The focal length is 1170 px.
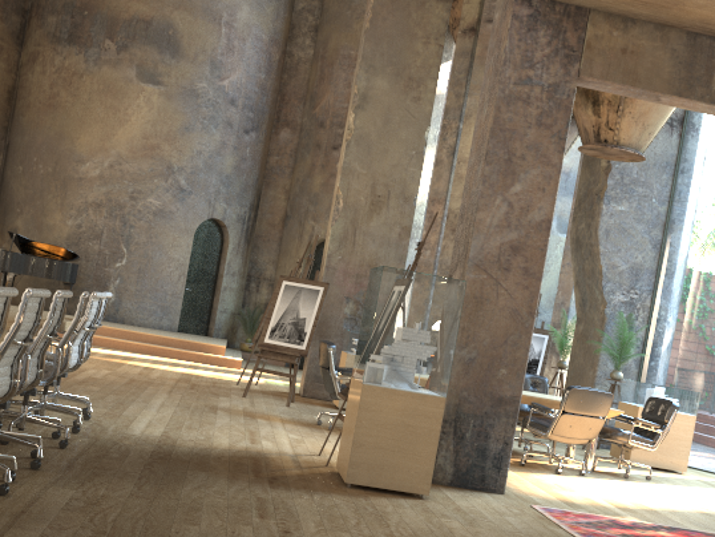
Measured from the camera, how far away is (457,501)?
8.17 meters

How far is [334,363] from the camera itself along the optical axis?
11.8 metres

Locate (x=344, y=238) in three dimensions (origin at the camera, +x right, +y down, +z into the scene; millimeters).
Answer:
(-163, -395, 15908)

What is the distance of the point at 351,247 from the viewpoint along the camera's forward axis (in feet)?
52.2

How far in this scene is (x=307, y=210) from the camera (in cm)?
2347

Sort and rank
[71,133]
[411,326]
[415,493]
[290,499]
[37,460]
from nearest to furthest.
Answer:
1. [37,460]
2. [290,499]
3. [415,493]
4. [71,133]
5. [411,326]

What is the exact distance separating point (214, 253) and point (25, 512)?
17818 millimetres

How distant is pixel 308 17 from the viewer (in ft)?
80.2

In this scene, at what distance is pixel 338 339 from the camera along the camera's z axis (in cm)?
1587

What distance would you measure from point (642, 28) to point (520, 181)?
1.55 m

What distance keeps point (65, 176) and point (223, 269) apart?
11.2ft

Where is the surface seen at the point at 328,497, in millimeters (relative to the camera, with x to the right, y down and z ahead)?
(-182, 1461, 7378)

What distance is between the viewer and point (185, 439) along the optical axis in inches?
359

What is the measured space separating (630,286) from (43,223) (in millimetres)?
11555

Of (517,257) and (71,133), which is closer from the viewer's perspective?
(517,257)

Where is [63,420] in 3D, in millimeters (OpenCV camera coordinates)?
(-2247, 1171, 9018)

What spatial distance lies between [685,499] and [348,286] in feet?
20.5

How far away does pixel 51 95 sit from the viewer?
22473 millimetres

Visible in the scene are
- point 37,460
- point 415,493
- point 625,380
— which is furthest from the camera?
point 625,380

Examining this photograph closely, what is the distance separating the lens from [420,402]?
316 inches

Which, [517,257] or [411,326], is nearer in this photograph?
[517,257]

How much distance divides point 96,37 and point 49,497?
17.5m
